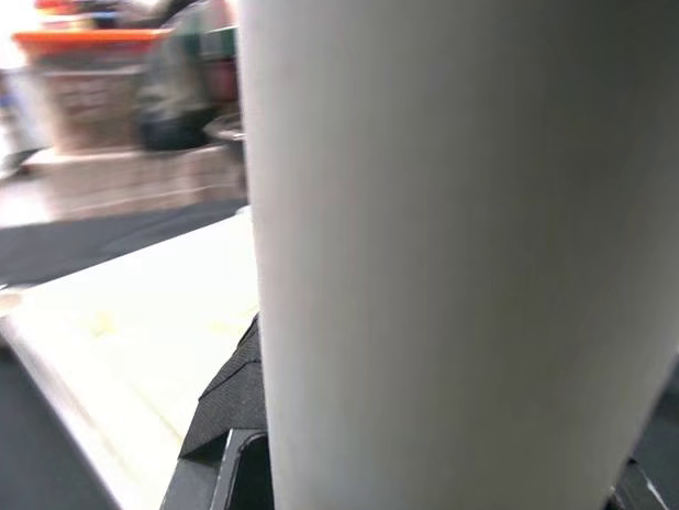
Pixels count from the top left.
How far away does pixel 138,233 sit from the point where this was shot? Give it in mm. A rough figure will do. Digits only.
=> 517
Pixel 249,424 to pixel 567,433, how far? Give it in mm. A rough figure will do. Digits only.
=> 43
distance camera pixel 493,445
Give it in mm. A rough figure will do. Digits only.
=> 54
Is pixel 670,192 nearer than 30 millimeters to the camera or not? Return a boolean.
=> false
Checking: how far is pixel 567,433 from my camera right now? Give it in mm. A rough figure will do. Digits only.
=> 53
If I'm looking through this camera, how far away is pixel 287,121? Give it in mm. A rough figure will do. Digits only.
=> 46
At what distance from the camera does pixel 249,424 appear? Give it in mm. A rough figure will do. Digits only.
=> 67
